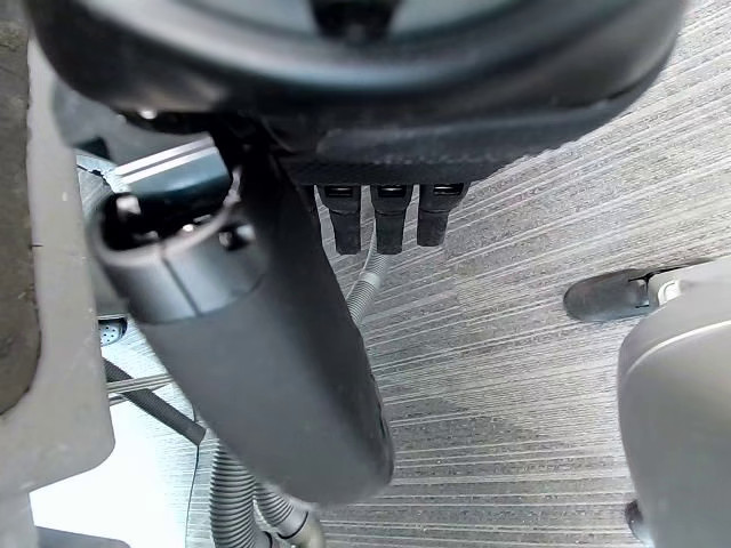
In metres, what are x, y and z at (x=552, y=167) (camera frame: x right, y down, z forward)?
(0.309, -0.192, 0.595)

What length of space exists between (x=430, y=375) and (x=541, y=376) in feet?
0.686

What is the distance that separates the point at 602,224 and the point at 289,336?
0.637 metres

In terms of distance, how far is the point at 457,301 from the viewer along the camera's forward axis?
680 mm

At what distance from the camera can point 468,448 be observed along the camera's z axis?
676mm

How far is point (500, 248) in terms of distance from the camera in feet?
2.089

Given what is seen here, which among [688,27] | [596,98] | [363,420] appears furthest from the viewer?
[688,27]

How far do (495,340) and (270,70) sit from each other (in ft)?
2.179

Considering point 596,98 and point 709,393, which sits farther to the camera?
point 709,393

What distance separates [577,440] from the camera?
0.586 meters

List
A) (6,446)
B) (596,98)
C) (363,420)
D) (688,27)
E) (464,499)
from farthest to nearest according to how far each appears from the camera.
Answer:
(464,499), (688,27), (6,446), (363,420), (596,98)

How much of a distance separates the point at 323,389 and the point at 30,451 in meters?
0.168

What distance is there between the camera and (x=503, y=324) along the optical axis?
637 mm

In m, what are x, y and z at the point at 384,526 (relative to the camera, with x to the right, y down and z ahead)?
(0.028, 0.554, 0.775)

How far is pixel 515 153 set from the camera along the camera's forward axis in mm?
62

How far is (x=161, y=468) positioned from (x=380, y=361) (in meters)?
0.710

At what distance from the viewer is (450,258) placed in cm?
68.5

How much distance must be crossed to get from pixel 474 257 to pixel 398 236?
520 mm

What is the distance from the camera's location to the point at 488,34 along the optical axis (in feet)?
0.133

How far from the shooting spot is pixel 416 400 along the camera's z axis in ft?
2.398

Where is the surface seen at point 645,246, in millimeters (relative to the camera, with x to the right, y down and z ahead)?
(422, -51, 532)

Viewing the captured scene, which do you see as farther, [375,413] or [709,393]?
[709,393]

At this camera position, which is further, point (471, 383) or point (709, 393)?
point (471, 383)
